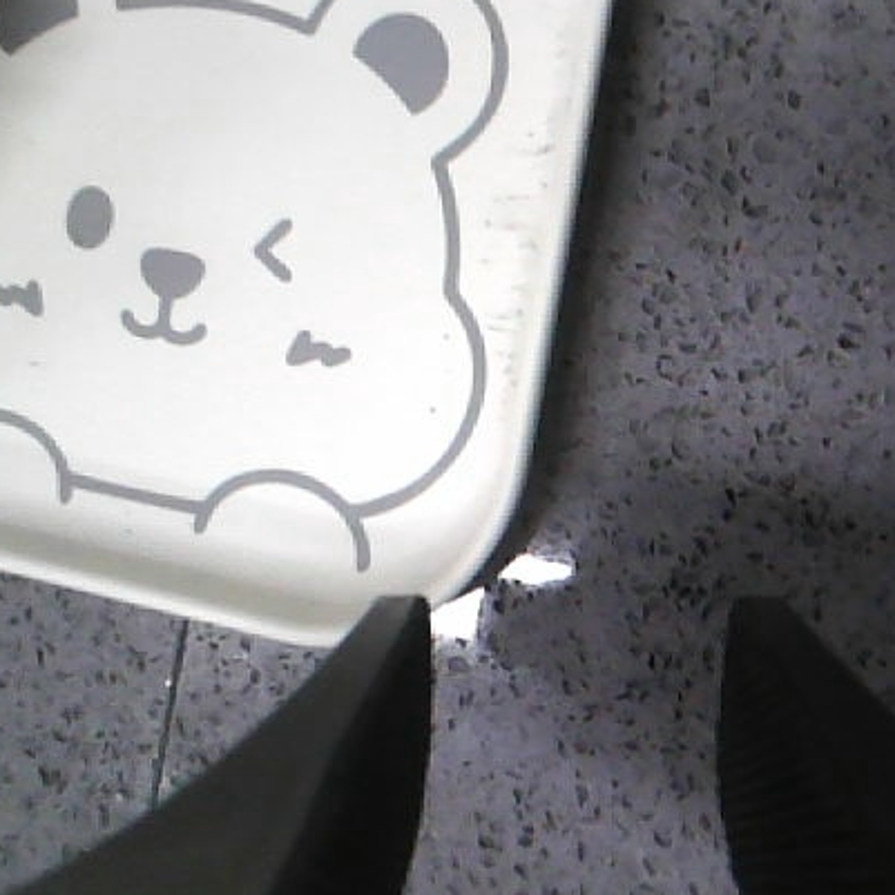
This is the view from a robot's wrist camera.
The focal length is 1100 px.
* **fingertip-to-tray at (222, 170) displacement:** 0.06 m to the left / 0.04 m up / 0.09 m forward
